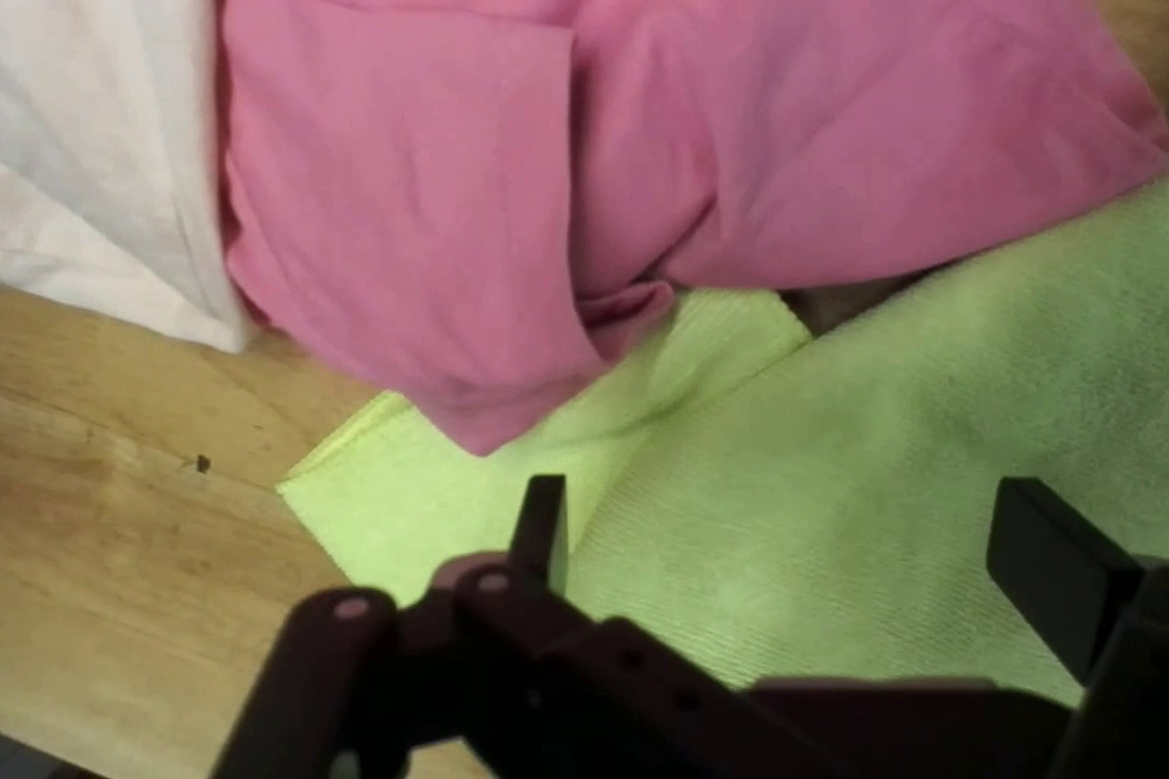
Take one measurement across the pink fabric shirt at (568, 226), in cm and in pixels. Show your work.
Physical size ≈ 17.4 cm
Edge pixels: (239, 226), (1046, 226)
Size in the image = 1046 − 239 = 807 px
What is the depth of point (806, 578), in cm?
19.0
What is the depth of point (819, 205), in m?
0.167
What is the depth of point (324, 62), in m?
0.159
